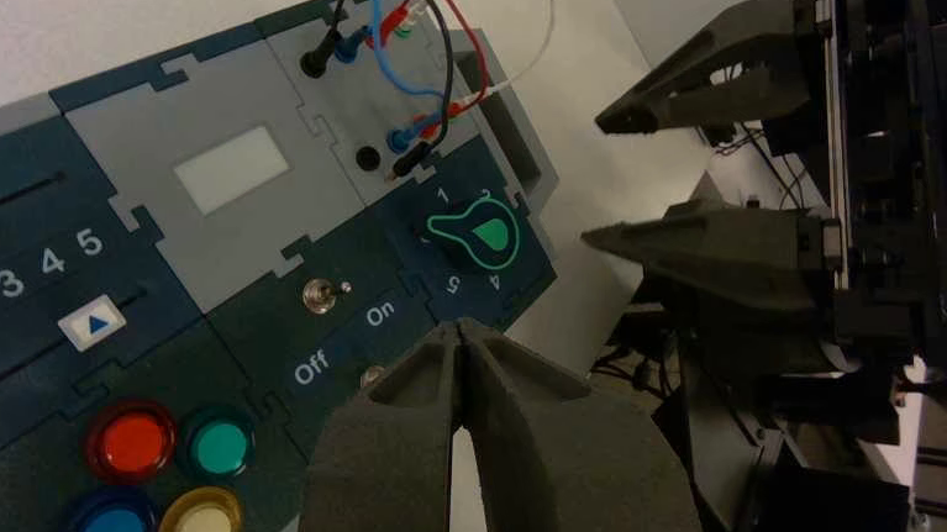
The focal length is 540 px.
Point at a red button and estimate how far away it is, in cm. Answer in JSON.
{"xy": [130, 440], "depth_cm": 20.5}
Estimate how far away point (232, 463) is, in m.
0.224
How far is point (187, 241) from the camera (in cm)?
23.5
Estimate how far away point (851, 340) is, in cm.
15.9
